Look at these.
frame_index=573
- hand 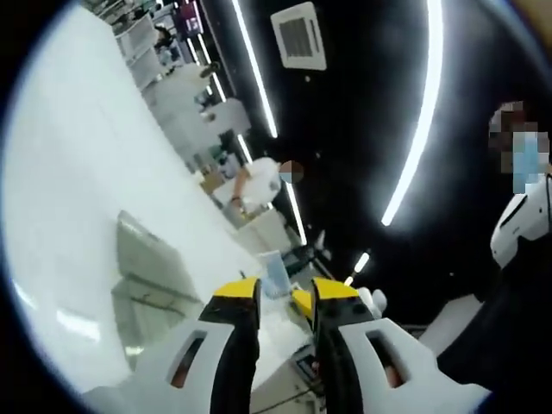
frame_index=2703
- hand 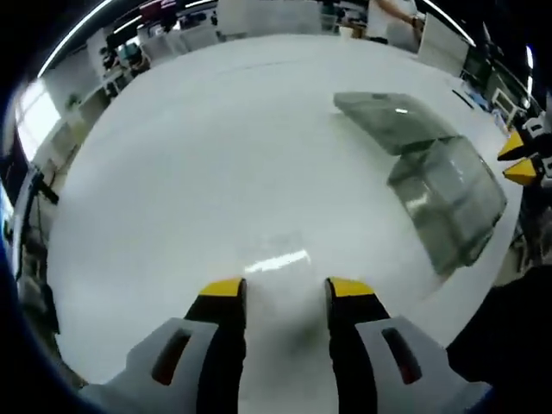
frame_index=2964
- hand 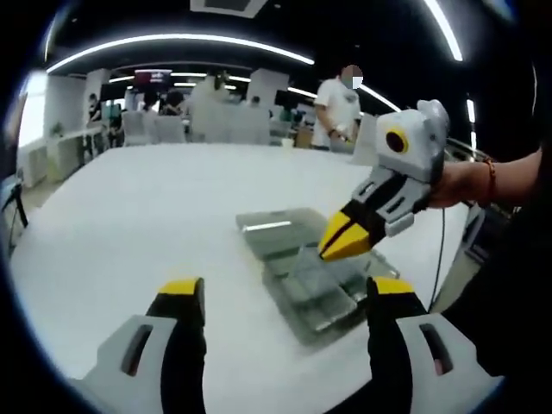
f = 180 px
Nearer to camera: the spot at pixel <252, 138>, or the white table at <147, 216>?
the white table at <147, 216>
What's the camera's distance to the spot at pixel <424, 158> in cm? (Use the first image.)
approx. 184.1 cm
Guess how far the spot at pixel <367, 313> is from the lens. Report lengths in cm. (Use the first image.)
approx. 5.9 cm
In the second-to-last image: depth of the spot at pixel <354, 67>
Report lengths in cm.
approx. 34.9 cm
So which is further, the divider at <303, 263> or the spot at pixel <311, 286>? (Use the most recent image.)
the divider at <303, 263>
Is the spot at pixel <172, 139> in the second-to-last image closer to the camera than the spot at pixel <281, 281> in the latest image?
no
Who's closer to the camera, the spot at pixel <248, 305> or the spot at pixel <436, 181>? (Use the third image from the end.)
the spot at pixel <248, 305>
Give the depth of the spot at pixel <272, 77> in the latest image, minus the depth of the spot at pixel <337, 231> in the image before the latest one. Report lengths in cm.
408.1 cm
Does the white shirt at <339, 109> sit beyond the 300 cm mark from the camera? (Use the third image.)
no
